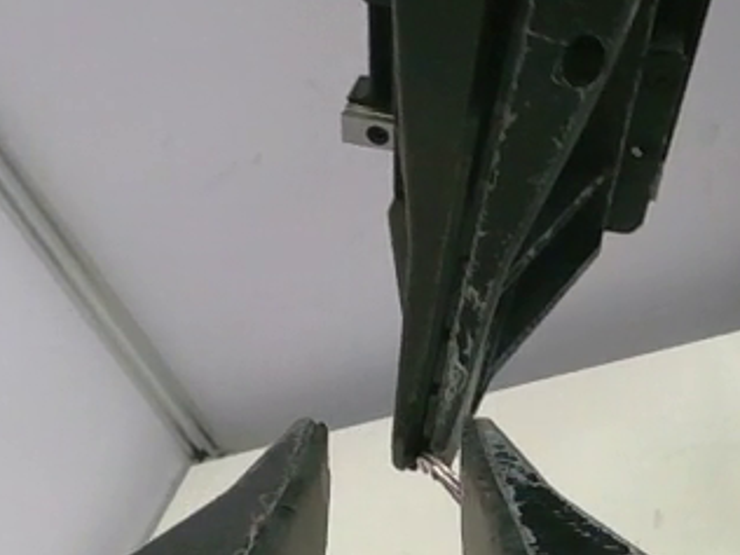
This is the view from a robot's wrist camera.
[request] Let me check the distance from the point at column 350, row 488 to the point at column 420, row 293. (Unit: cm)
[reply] The distance from the point at column 350, row 488 to the point at column 420, row 293 is 70.7 cm.
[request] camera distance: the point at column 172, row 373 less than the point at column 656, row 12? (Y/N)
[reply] N
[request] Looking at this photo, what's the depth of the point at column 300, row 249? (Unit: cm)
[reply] The point at column 300, row 249 sits 90.5 cm from the camera.
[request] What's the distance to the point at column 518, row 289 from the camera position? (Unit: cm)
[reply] The camera's distance to the point at column 518, row 289 comes out to 19.9 cm.
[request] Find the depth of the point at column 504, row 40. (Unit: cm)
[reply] The camera's distance to the point at column 504, row 40 comes out to 16.8 cm.
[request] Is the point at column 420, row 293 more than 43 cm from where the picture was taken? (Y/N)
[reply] N
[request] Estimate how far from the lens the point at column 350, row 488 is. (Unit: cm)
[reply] The camera sees the point at column 350, row 488 at a depth of 85.2 cm.
